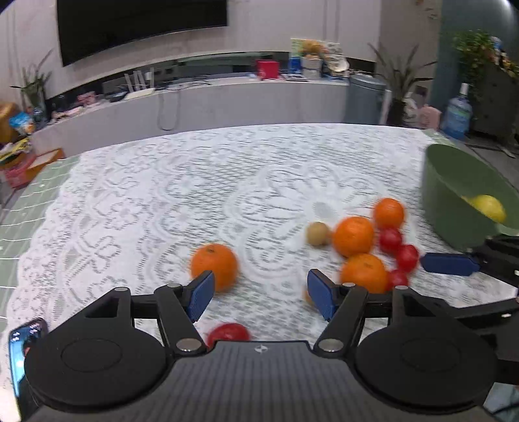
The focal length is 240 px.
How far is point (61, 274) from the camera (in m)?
0.215
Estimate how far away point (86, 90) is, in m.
1.329
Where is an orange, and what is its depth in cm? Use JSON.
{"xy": [354, 235], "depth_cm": 22.4}
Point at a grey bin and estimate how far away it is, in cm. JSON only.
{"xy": [365, 100], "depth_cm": 128.5}
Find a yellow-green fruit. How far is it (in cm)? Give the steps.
Location: (318, 232)
Endpoints: (306, 234), (330, 234)
Apparent size = 330 - 306 = 24 px
Physical size ≈ 2.6 cm
Depth = focal length · physical size / apparent size = 240 · 2.6 / 24 = 26.0 cm
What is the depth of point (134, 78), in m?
1.295
